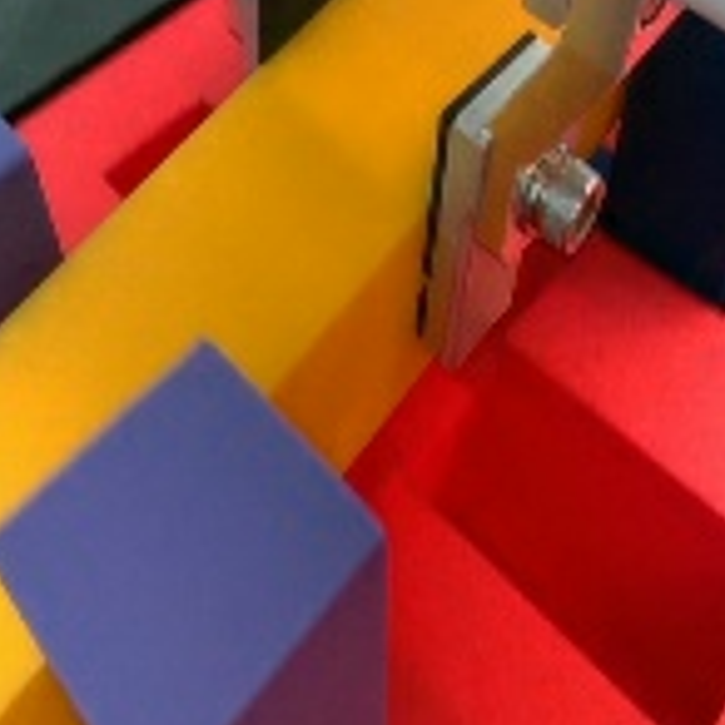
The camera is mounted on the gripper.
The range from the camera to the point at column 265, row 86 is 13.1 centimeters.
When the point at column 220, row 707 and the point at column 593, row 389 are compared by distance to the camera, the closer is the point at column 220, row 707.
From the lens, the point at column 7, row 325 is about 10.7 centimeters away.
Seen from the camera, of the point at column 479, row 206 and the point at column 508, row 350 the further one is the point at column 508, row 350.
